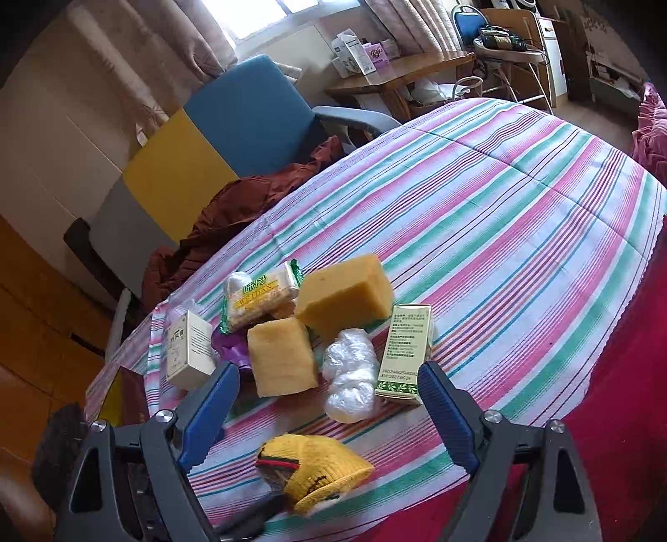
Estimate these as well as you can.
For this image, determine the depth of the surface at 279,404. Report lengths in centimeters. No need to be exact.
23 centimeters
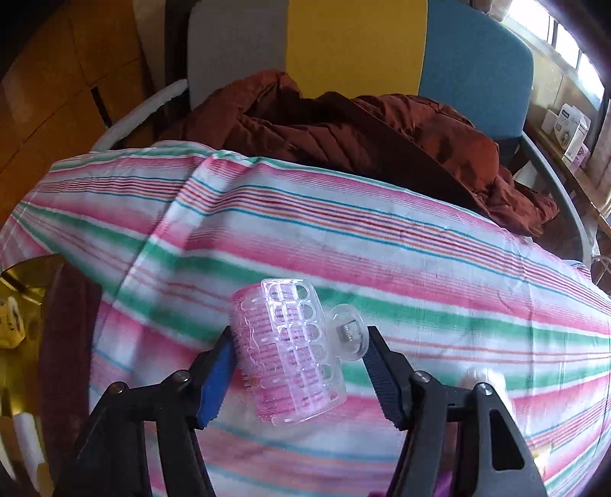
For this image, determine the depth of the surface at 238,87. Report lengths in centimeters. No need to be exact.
28 centimeters
